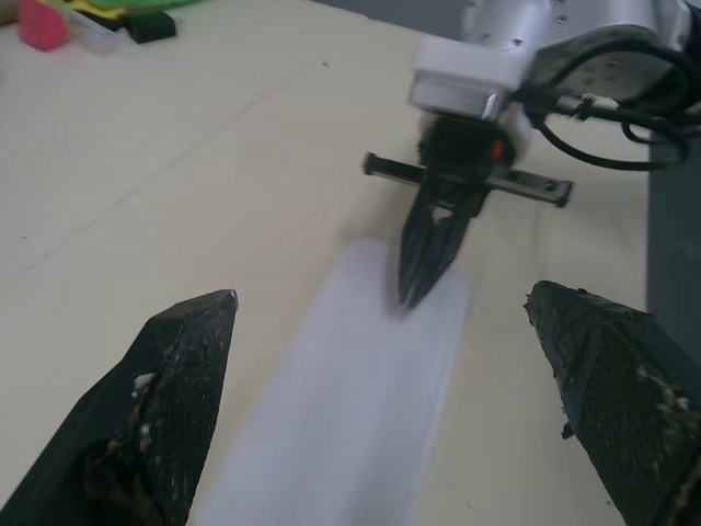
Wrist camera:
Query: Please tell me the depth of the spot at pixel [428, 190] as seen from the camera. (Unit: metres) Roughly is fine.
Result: 0.23 metres
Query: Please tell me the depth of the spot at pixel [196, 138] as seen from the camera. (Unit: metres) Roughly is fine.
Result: 0.40 metres
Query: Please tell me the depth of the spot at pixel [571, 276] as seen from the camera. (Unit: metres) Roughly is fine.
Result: 0.31 metres
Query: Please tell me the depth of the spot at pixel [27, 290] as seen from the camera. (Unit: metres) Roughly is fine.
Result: 0.28 metres
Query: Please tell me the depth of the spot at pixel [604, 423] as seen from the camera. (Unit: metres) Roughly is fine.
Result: 0.07 metres
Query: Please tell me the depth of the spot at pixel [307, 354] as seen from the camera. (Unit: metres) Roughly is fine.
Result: 0.26 metres
